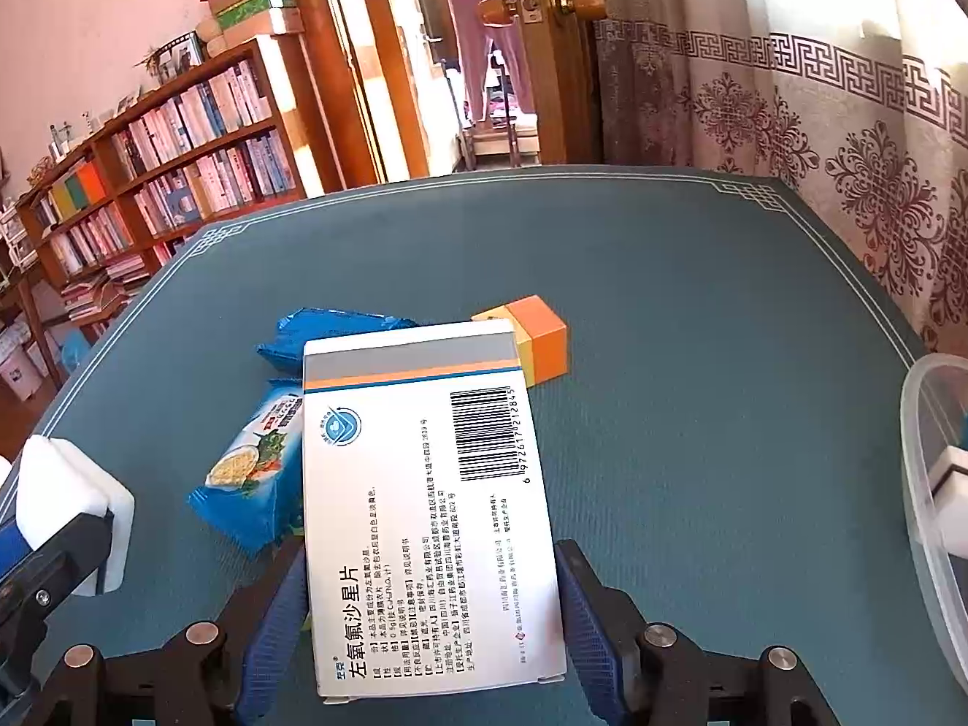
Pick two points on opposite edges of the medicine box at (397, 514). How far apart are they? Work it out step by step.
Physical span ≈ 6.1 cm
Edges: (305, 525), (546, 498)
Span in the image = sqrt((546 - 305)^2 + (525 - 498)^2) = 243 px
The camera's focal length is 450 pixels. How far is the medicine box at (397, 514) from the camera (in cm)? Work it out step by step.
Distance from the camera = focal length * physical span / span in the image = 450 * 6.1 / 243 = 11.3 cm
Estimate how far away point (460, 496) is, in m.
0.110
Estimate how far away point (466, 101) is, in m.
2.369
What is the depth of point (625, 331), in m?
0.241
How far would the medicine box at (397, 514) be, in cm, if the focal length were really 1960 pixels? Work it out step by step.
Distance from the camera = focal length * physical span / span in the image = 1960 * 6.1 / 243 = 49.2 cm
